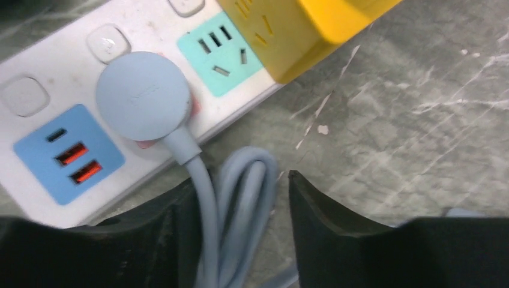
1. Turning the picture a quarter turn clockwise, is the round light blue plug then above or below the light blue socket block at (x=38, y=151)?
Below.
2. If the wrist turned the camera toward the round light blue plug, would it be turning left or right?
Left.
